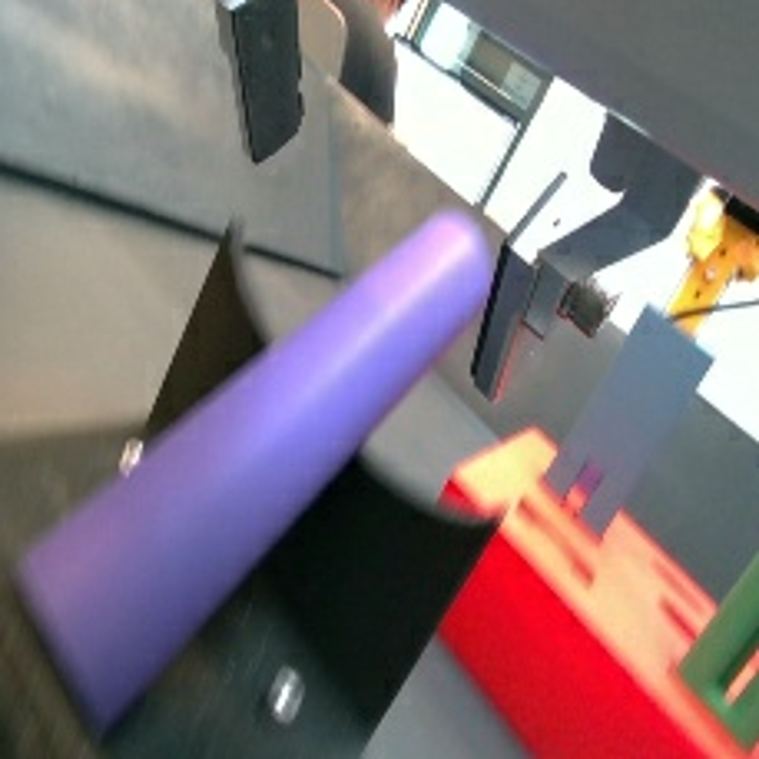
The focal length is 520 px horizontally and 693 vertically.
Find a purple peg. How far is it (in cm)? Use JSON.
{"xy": [117, 588], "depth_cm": 9.8}
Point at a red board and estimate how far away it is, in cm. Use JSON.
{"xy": [578, 641], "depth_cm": 20.3}
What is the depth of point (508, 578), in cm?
21.7
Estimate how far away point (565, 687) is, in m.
0.205
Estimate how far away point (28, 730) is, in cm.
7.7
